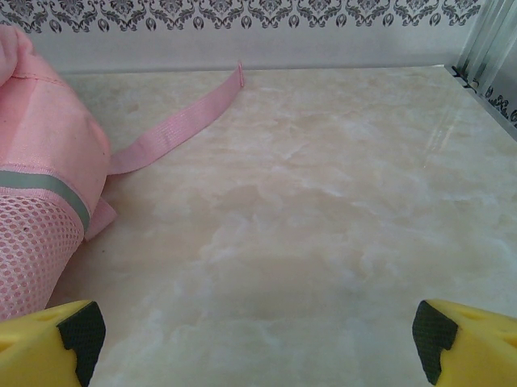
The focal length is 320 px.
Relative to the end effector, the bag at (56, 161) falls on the left.
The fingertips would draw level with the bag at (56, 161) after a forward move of 9 cm.
